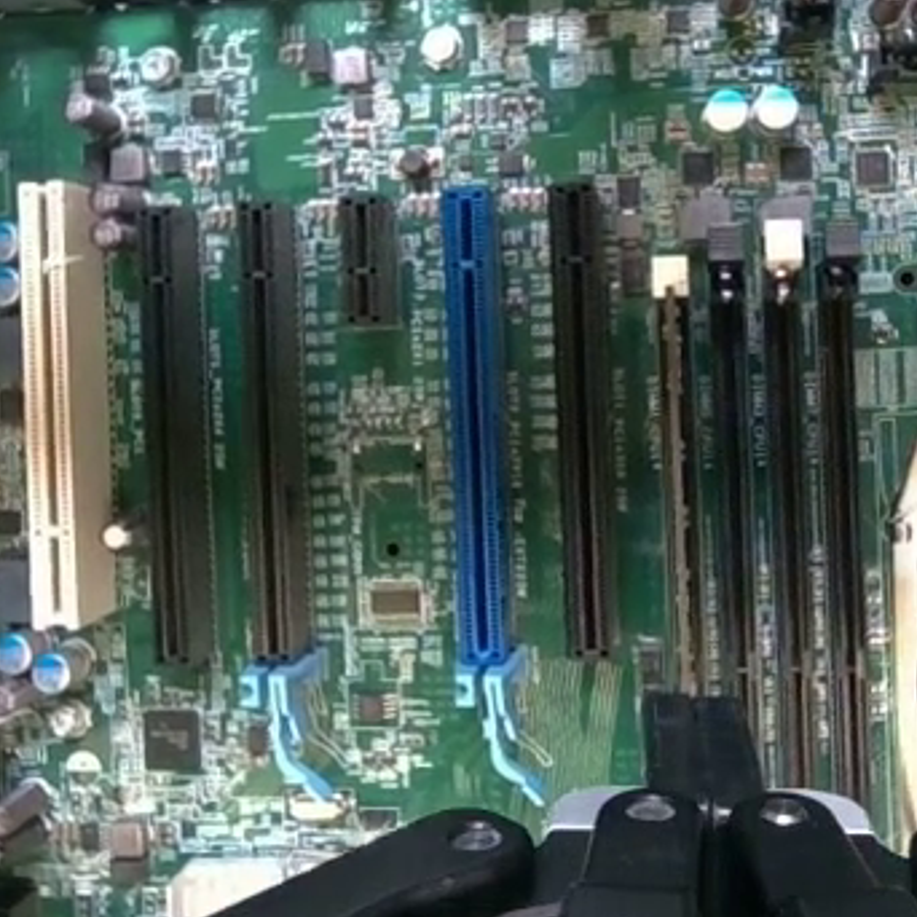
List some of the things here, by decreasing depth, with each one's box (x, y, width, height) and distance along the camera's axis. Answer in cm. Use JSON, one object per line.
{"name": "cylindrical capacitor", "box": [64, 94, 62, 48], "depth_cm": 21.0}
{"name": "cylindrical capacitor", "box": [29, 638, 68, 59], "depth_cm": 20.8}
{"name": "black PCIe slot", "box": [139, 206, 76, 459], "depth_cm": 20.7}
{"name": "black PCIe slot", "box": [236, 204, 75, 456], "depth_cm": 20.7}
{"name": "white PCI slot", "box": [19, 182, 96, 448], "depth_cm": 20.1}
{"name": "black RAM slot", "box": [547, 182, 70, 478], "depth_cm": 20.0}
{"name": "black PCIe slot", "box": [761, 276, 57, 512], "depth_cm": 20.0}
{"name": "cylindrical capacitor", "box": [751, 86, 48, 51], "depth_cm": 19.8}
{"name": "black PCIe slot", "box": [818, 260, 51, 544], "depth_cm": 19.5}

